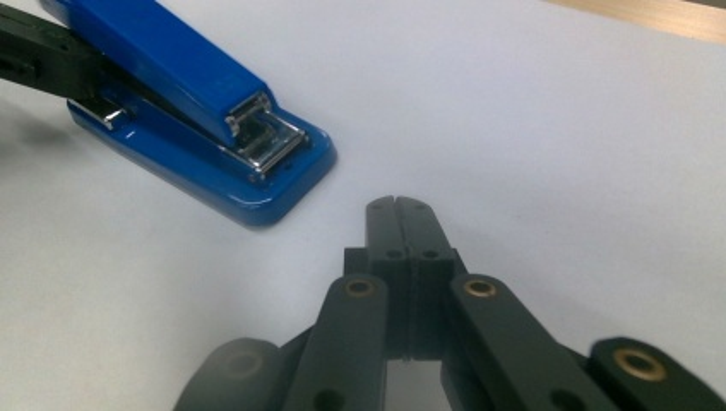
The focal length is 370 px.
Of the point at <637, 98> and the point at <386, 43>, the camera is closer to the point at <637, 98>.
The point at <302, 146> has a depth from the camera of 14.3 cm.
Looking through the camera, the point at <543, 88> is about 18.1 cm away.
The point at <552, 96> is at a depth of 17.7 cm.
